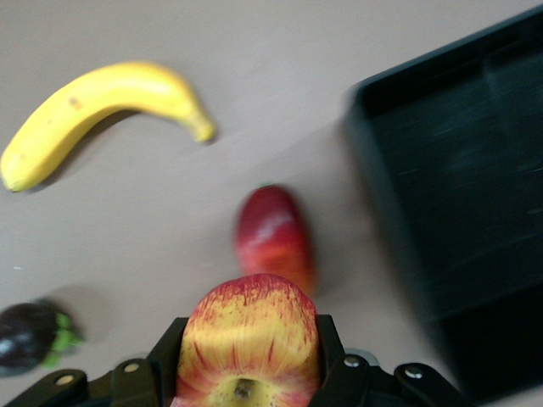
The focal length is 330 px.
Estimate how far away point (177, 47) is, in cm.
28.9
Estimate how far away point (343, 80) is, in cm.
29.1
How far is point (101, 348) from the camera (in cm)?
33.0
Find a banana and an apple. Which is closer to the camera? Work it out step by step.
Banana: pixel (134, 85), depth ≈ 26.4 cm
Apple: pixel (249, 352), depth ≈ 11.6 cm
Comparison: 11.6 < 26.4
Answer: apple
